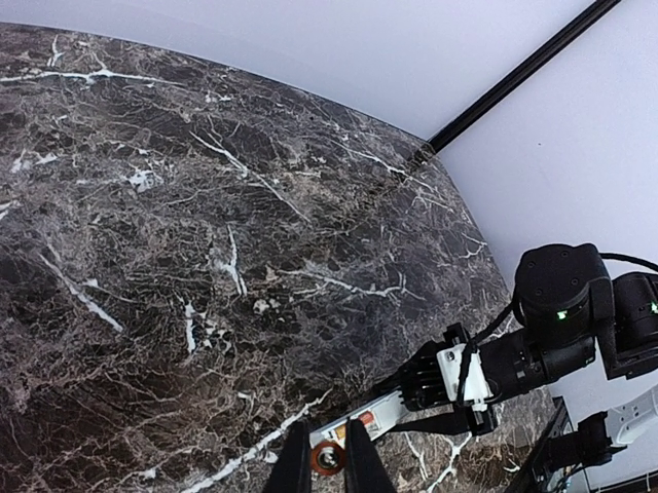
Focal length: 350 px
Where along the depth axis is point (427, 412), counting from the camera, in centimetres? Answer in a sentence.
Seen from the camera, point (427, 412) lies at a depth of 36.0 cm.
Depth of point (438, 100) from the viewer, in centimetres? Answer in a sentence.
From the lens, point (438, 100) is about 76.2 cm away.
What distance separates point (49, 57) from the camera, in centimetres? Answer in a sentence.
The photo places point (49, 57) at a depth of 27.6 cm.
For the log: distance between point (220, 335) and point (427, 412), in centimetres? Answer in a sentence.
The straight-line distance between point (220, 335) and point (427, 412) is 25.1 cm.
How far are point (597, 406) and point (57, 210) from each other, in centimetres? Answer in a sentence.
A string stretched from point (597, 406) to point (57, 210) would measure 98.9 cm.
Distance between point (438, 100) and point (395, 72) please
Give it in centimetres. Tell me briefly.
Straight-line distance, point (438, 100) to point (395, 72): 17.9 cm.
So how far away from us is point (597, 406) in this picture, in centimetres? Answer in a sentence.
From the lens, point (597, 406) is about 57.3 cm away.
